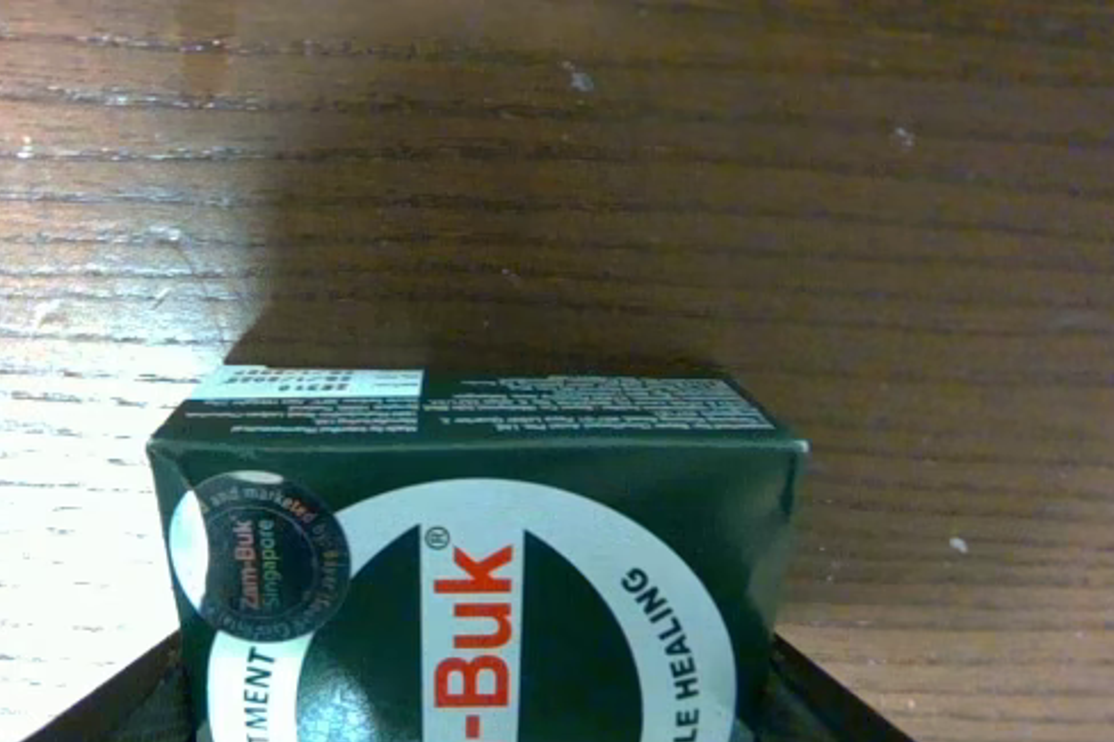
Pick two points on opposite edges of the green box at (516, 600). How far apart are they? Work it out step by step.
Real size: about 5.9 cm
Edge pixels: (174, 591), (775, 608)
Size in the image = sqrt((775 - 174)^2 + (608 - 591)^2) = 601 px
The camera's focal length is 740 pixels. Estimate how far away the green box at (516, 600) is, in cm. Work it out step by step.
Depth = focal length * real size / size in the image = 740 * 5.9 / 601 = 7.3 cm
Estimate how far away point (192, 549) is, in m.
0.07
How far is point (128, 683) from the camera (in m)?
0.07
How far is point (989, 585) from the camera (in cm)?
10.4
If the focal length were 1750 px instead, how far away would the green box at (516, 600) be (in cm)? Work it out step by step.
Depth = focal length * real size / size in the image = 1750 * 5.9 / 601 = 17.2 cm
